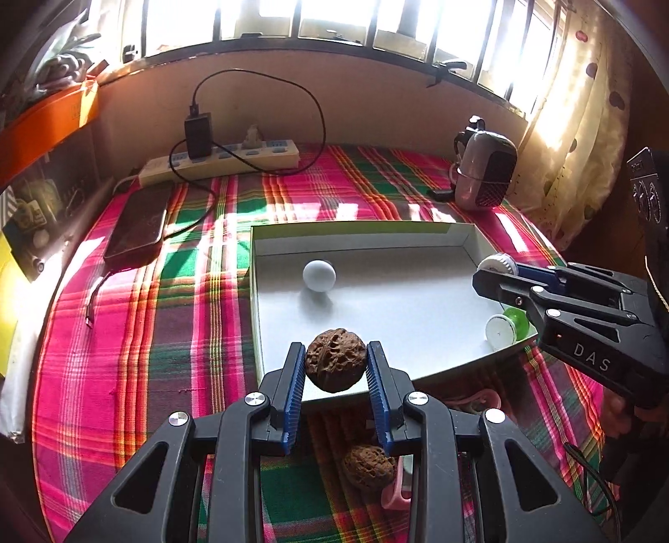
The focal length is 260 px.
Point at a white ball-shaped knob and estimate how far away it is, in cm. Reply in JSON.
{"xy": [319, 275], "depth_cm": 19.9}
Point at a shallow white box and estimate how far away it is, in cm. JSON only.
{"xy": [359, 227], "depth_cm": 23.1}
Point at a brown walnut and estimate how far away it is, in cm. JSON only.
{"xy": [335, 360], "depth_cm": 10.8}
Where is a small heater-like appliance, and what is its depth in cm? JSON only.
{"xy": [487, 171], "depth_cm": 29.5}
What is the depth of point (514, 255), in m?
0.304
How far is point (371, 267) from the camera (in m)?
0.238
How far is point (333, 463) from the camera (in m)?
0.129
